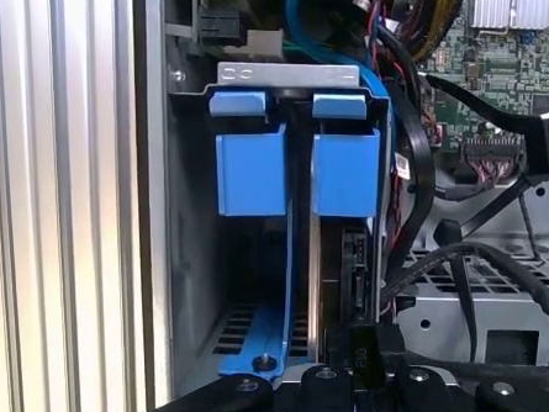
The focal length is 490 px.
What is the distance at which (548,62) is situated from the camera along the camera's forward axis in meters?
0.266

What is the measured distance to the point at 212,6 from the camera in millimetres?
175

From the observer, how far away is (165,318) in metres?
0.159

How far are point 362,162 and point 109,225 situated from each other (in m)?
0.219

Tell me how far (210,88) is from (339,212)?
0.187 ft

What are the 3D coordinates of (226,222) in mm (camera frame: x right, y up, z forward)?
(-24, -8, 248)

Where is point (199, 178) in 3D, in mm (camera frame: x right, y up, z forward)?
(-29, 11, 195)

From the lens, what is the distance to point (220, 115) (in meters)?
0.150

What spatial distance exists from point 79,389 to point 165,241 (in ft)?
0.798

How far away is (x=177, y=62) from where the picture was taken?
15.8cm

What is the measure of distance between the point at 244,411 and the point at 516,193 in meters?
0.220

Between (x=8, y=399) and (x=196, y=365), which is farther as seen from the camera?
(x=8, y=399)

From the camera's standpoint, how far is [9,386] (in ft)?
1.145

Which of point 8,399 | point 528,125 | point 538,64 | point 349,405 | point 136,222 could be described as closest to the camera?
point 349,405

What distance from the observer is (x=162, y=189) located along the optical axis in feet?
0.496

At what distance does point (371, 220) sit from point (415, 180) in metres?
0.042

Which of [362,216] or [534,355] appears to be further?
[534,355]

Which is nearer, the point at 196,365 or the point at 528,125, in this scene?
the point at 528,125

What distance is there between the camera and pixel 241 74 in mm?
152

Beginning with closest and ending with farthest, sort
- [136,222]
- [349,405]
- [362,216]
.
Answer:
[349,405], [362,216], [136,222]

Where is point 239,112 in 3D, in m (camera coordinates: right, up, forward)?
(-0.010, 0.029, 0.150)

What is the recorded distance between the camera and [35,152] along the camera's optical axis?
0.322 metres

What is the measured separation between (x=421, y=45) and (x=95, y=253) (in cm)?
23.8
